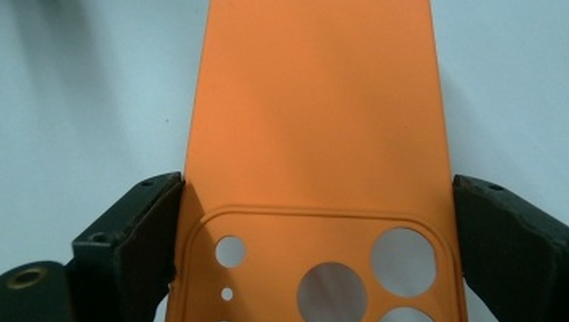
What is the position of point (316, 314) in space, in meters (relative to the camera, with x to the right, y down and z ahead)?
(0.013, 0.062, 0.138)

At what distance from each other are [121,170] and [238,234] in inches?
4.38

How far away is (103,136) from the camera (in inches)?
6.87

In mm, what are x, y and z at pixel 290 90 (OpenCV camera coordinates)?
(2, -19, 94)

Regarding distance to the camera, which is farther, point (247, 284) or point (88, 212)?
point (88, 212)

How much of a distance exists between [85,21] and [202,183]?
178mm

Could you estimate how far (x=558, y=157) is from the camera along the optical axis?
0.161 metres

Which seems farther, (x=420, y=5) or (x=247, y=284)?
(x=420, y=5)

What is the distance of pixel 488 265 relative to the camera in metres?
0.073

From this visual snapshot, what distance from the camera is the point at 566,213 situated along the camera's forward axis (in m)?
0.150

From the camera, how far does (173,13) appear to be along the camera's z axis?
8.07 inches

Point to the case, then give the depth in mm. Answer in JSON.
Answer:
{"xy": [318, 95], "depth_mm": 94}

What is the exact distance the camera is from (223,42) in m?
0.100

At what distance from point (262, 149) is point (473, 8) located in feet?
0.585

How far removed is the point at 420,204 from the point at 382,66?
3.9 centimetres

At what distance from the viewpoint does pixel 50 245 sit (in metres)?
0.154

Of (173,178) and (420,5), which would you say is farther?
(420,5)

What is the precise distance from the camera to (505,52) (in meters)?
0.186
